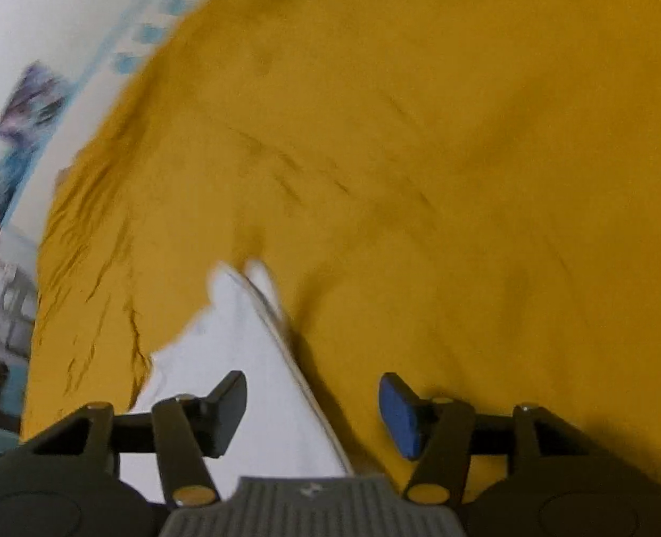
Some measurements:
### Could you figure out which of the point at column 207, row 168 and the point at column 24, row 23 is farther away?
point at column 24, row 23

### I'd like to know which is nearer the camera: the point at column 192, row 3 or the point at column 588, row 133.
point at column 588, row 133

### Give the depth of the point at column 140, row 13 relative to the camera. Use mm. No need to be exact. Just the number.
1488

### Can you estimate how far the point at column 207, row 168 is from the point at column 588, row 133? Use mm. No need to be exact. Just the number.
692

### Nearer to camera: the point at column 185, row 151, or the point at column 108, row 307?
point at column 108, row 307

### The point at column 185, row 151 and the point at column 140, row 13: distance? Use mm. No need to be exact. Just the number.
1183

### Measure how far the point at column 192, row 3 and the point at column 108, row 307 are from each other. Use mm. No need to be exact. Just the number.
1547

